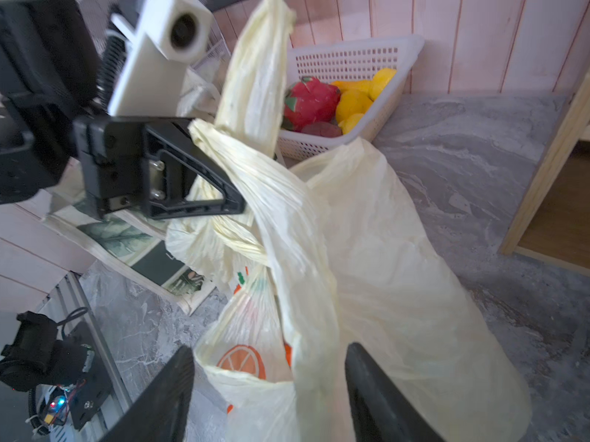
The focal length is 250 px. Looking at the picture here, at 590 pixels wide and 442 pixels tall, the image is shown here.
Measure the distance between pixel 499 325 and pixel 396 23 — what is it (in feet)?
1.608

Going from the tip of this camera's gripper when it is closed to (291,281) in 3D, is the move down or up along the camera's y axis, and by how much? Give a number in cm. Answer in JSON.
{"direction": "up", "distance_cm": 2.6}

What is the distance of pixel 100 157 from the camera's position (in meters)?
0.140

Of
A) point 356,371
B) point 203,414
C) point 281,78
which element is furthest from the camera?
point 203,414

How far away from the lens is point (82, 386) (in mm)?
388

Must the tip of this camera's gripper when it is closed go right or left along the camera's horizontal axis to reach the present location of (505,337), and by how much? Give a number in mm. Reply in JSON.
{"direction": "right", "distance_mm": 221}

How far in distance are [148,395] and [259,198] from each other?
73mm

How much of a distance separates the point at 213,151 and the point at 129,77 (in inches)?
3.27

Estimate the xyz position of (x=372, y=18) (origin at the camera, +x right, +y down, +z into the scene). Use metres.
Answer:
(0.148, -0.370, 0.496)

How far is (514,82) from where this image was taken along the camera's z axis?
462 millimetres

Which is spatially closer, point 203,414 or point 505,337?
point 505,337

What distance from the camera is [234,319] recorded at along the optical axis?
0.631 ft

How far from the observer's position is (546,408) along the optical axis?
0.803 feet

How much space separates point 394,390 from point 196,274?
0.383 metres

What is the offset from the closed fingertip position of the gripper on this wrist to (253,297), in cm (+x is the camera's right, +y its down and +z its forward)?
(-2.2, 0.8, 10.0)

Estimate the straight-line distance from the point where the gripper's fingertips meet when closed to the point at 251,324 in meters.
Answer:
0.099

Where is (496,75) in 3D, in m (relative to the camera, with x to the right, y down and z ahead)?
(0.344, -0.236, 0.467)

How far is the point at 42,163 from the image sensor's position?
179mm

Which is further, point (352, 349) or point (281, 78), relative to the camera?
point (281, 78)

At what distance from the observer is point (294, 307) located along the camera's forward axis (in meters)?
0.099

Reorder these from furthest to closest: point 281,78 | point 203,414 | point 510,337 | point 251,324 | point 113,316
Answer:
point 113,316, point 203,414, point 510,337, point 251,324, point 281,78

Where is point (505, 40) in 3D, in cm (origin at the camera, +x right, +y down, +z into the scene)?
(32.9, -26.8, 42.8)

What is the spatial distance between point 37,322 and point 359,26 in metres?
0.768

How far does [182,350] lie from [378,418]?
0.065 metres

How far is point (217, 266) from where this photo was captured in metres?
0.222

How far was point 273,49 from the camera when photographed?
118 millimetres
